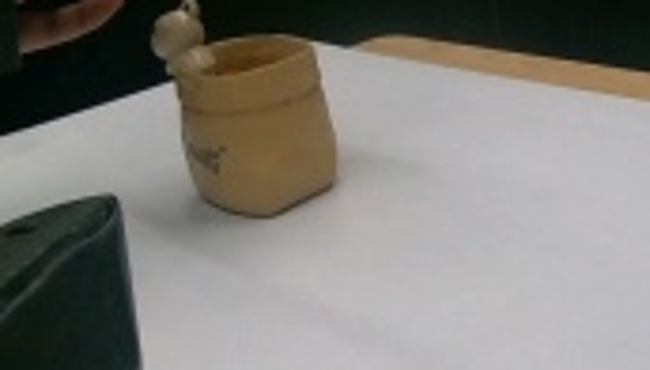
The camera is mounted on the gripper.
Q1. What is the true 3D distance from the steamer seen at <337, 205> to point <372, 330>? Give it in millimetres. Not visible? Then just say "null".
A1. null

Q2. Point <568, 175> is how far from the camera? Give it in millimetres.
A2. 409 mm.

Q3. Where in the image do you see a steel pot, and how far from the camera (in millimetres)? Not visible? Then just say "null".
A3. null

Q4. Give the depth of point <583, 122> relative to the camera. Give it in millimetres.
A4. 468 mm.

